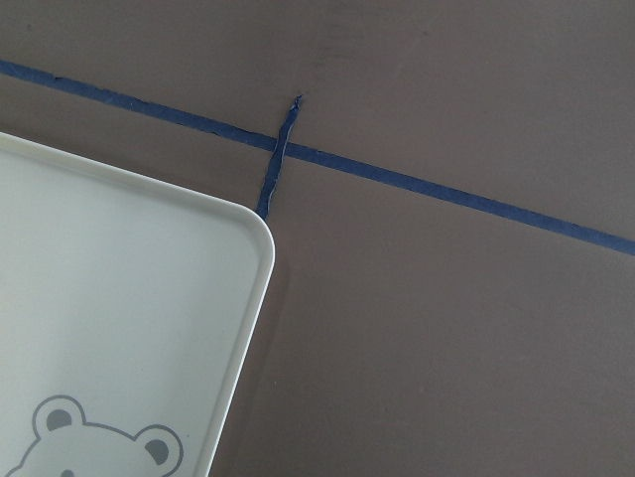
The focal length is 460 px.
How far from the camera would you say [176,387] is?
0.311m

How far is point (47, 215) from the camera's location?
31.7cm

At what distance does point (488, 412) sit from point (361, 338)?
0.335ft

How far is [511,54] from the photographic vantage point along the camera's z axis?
13.29 inches

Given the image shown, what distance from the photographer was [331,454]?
0.314 meters

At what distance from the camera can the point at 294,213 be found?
32.4 cm

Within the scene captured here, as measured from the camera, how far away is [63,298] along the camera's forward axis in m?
0.313

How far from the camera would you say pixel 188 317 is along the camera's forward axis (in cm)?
31.5

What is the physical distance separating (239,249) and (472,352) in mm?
177

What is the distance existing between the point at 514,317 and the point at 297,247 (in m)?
0.160

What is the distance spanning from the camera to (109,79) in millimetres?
327

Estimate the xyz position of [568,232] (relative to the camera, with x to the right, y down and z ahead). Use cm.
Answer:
(17.9, -0.7, 33.0)

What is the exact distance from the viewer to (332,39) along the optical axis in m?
0.334

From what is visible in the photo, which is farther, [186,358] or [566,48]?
[566,48]

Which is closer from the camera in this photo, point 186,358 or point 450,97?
point 186,358

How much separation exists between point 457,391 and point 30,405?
29.0 cm

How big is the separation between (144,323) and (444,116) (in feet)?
0.837

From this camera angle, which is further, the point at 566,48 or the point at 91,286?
the point at 566,48

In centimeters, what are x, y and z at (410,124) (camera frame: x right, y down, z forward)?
(6.6, -8.4, 33.1)

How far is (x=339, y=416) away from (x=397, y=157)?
18.5 centimetres

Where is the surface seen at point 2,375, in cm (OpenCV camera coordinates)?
(-21.2, 9.0, 30.8)
